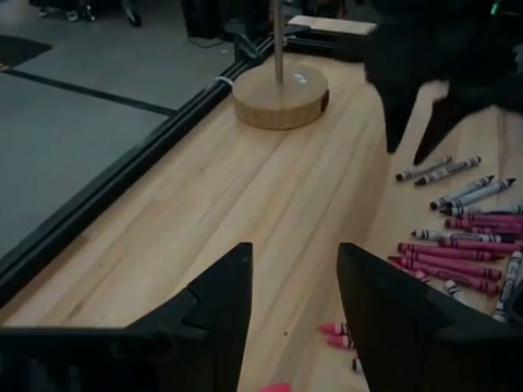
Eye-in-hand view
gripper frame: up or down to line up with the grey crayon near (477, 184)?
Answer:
down
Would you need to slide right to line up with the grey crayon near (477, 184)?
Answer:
yes
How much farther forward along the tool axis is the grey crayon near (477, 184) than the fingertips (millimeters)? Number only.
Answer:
271
